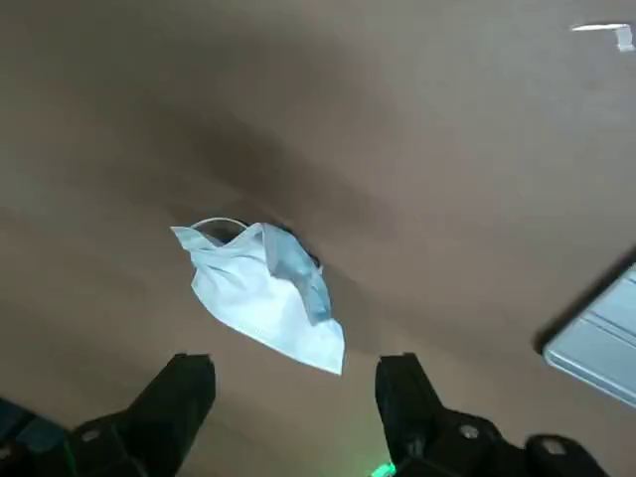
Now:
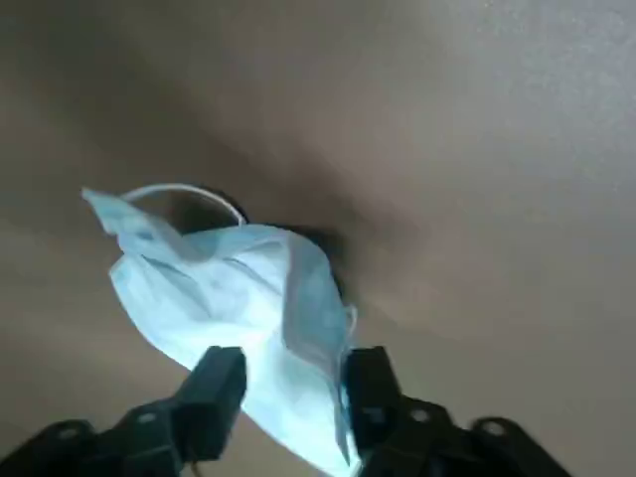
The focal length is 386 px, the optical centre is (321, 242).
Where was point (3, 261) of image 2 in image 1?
[125, 276]
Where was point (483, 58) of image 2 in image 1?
[352, 137]
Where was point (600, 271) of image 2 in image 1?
[453, 237]
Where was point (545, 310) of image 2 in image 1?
[433, 266]
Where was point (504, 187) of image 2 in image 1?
[383, 196]
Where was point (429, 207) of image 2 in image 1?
[349, 212]
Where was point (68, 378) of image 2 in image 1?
[157, 358]
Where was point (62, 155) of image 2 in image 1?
[160, 209]
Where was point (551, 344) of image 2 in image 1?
[446, 289]
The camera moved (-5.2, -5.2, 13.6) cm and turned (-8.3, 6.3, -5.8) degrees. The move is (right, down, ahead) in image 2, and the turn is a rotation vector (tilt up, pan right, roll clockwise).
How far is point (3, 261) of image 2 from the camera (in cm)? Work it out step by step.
Same point in image 1: (125, 276)
Lens distortion: small
Without the rotation = (125, 276) rotated by (8.3, -6.3, 5.8) degrees = (68, 197)
Parallax in x = 68 − 3 = 65 px
Pixels from centre = 68 − 321 = -253 px
Depth = (focal length × move right − pixels from centre × move ahead) ÷ parallax = (386 × (-5.2) − (-253) × 13.6) ÷ 65 = (-2007.2 − (-3440.8)) ÷ 65 = 1433.6 ÷ 65 = 22.1 cm
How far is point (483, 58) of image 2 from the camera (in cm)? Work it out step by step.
Same point in image 1: (352, 137)
Lens distortion: small
Without the rotation = (352, 137) rotated by (8.3, -6.3, 5.8) degrees = (324, 76)
Parallax in x = 324 − 483 = -159 px
Pixels from centre = 324 − 321 = 3 px
Depth = (focal length × move right − pixels from centre × move ahead) ÷ parallax = (386 × (-5.2) − 3 × 13.6) ÷ (-159) = (-2007.2 − 40.8) ÷ (-159) = -2048 ÷ (-159) = 12.9 cm
